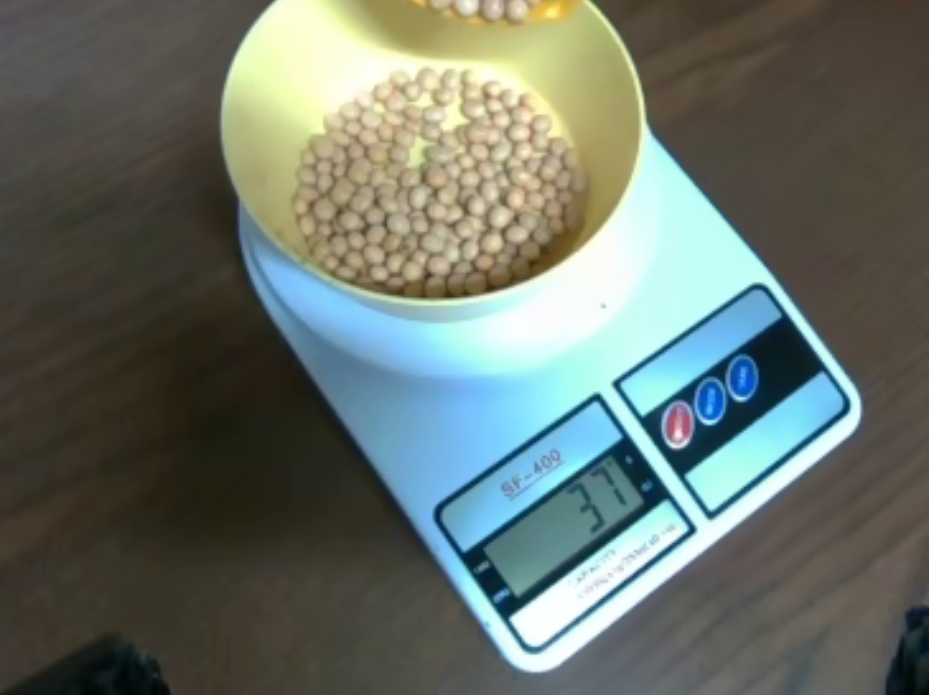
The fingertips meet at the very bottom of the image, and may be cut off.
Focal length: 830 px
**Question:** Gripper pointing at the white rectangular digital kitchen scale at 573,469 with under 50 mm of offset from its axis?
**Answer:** No

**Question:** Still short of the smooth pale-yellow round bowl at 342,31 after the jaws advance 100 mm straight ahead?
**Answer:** Yes

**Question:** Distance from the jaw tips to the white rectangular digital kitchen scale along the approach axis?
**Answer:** 158 mm

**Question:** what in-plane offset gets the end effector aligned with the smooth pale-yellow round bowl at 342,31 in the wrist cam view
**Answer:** Left: 58 mm, up: 58 mm

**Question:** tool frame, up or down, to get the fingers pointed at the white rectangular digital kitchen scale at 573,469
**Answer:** Down

